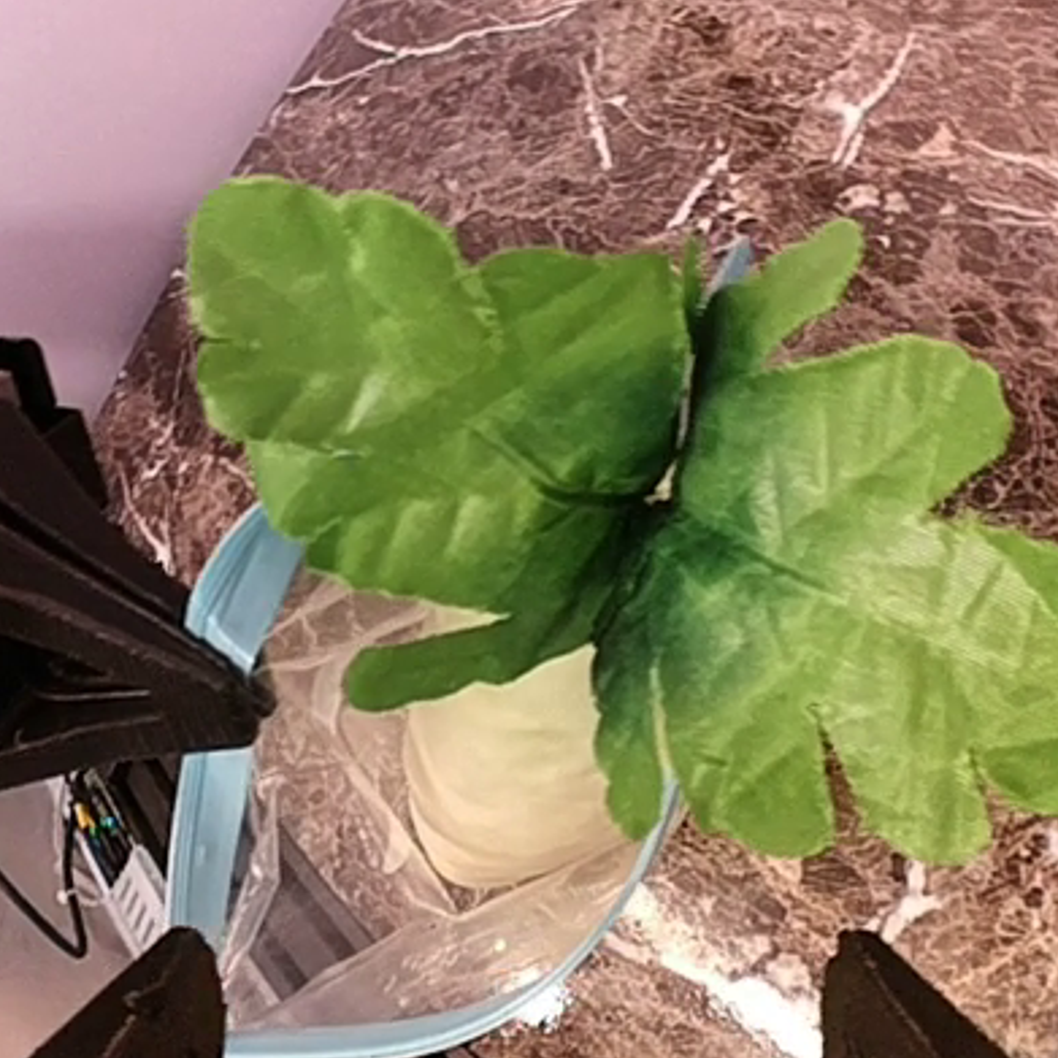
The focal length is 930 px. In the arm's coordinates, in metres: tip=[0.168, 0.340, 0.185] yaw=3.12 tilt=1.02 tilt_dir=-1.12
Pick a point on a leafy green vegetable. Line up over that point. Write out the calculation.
Leafy green vegetable: pixel (464, 431)
Going straight down, the gripper lands at: (903, 915)
Offset right in the picture ≈ 0.006 m (measured parallel to the ground, though from here the point appears left of the landing spot)
Offset up in the picture ≈ 0.060 m
Picture right, in the arm's axes = (cos(yaw), sin(yaw)) = (cos(3.12), sin(3.12)) = (-1.000, 0.022)
Picture up, in the arm's axes = (-sin(yaw), cos(yaw)) = (-0.022, -1.000)
Move = offset right × picture right + offset up × picture up = 0.006 × (-1.000, 0.022) + 0.060 × (-0.022, -1.000) = (-0.007, -0.060) m
Target = tip + move = (0.168, 0.340) + (-0.007, -0.060) = (0.161, 0.280) m
Length of the move = √((-0.007)² + (-0.060)²) = 0.060 m
Lined up before moving (within 0.02 m)? 0.060 ≥ 0.02, so no
